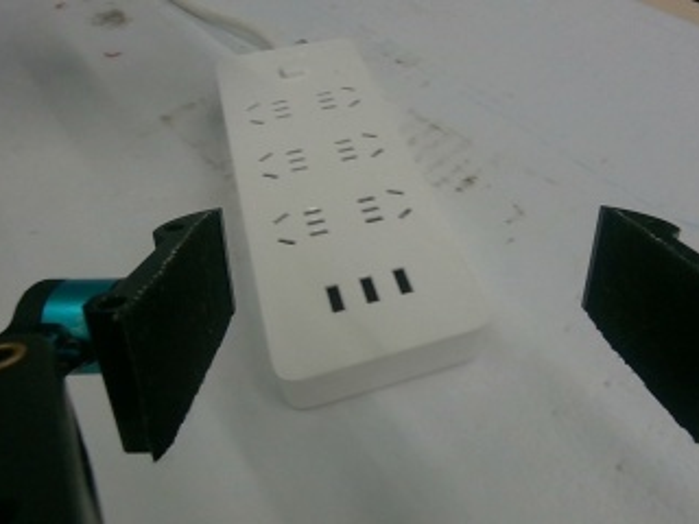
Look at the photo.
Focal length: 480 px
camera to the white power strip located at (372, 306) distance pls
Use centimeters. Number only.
18.6
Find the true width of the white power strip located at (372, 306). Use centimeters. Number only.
8.4
